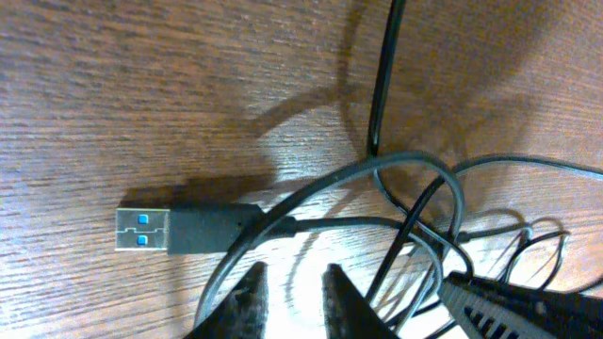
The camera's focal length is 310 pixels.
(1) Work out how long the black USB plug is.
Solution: 37 mm
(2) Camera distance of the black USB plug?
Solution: 88 mm
